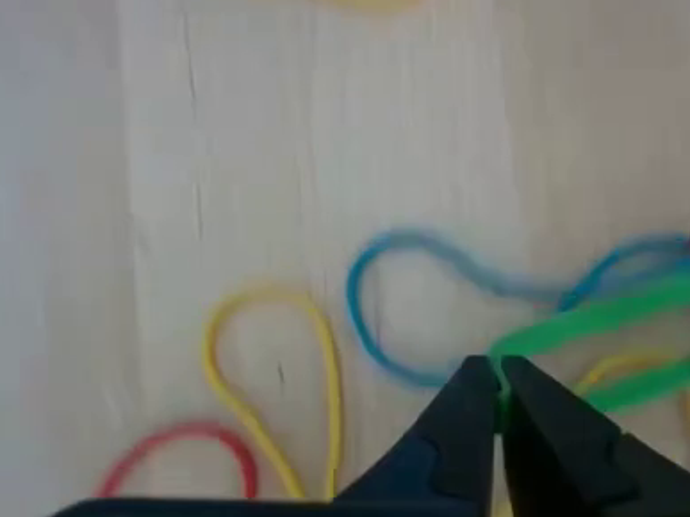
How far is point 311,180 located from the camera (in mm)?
136

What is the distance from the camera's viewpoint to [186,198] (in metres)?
0.14

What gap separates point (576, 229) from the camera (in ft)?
0.39

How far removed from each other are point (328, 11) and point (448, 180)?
51mm

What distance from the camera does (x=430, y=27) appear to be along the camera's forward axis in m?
0.14

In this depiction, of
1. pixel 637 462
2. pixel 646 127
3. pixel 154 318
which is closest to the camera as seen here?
pixel 637 462

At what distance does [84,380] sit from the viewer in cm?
14.2

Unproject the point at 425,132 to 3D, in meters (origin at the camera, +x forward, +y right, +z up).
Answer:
(0.131, 0.019, 0.028)

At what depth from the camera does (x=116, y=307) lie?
143 millimetres

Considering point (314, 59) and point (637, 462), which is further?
point (314, 59)

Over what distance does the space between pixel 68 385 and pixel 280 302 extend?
0.05m

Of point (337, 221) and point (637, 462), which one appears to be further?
point (337, 221)

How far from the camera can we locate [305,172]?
13.7cm

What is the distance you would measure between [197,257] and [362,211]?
40mm

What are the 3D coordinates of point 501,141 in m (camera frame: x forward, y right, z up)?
(0.127, 0.035, 0.026)

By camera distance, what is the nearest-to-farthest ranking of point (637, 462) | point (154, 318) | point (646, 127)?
point (637, 462)
point (646, 127)
point (154, 318)

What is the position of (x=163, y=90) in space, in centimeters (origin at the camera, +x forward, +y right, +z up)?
(14.8, -4.3, 4.1)

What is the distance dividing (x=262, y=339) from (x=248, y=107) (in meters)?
0.06

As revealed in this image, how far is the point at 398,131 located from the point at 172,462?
0.297 feet

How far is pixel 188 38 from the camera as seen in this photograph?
149mm

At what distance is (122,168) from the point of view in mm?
148

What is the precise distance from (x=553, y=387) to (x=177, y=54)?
0.12 m

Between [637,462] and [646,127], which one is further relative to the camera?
[646,127]
